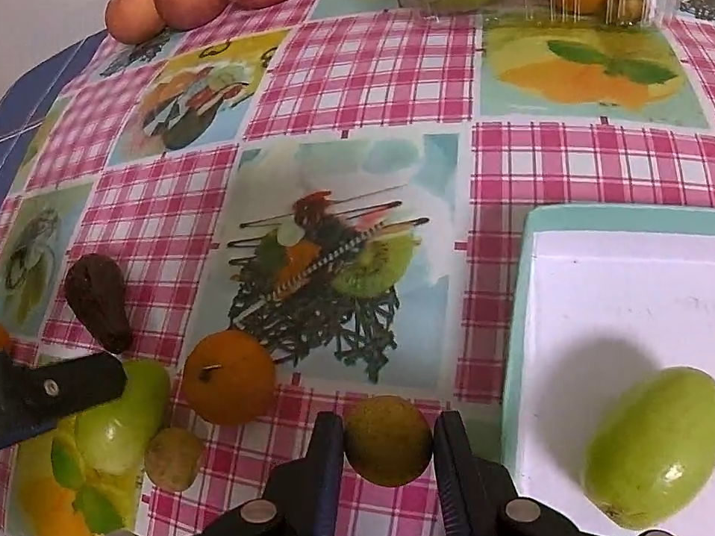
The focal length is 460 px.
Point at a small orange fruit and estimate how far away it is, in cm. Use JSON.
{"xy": [229, 379], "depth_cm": 15.3}
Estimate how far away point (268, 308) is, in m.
0.191
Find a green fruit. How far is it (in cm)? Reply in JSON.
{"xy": [652, 453], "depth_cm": 10.0}
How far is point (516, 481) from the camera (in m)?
0.136
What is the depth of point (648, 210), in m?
0.135
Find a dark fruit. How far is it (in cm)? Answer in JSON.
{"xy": [96, 278], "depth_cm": 19.5}
